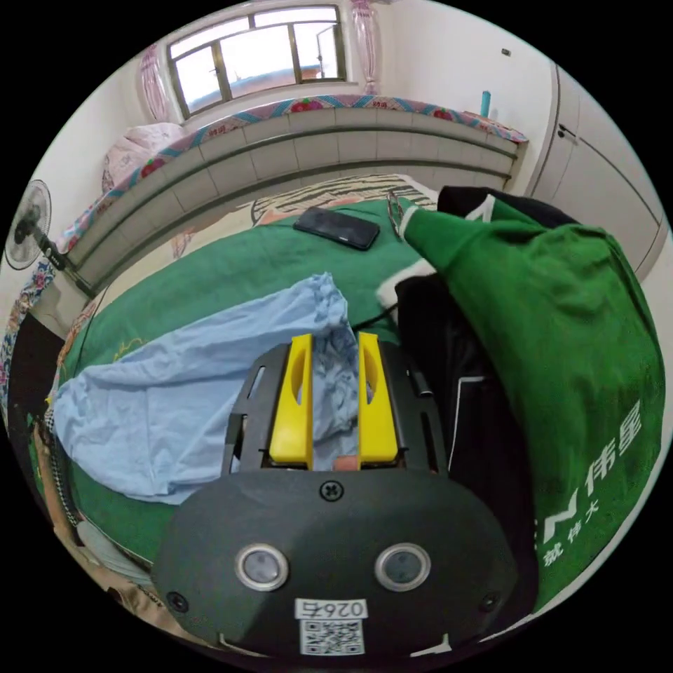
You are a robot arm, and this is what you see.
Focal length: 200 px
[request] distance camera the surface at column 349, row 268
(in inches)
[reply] 15.4 in
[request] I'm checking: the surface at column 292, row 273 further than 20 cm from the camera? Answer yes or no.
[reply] yes
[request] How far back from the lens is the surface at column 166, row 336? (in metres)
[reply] 0.342 m
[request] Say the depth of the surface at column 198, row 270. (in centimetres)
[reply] 43.4 cm
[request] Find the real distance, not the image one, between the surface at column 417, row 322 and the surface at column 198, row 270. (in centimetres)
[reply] 54.9 cm
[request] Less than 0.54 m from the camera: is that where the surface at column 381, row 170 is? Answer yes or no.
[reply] no
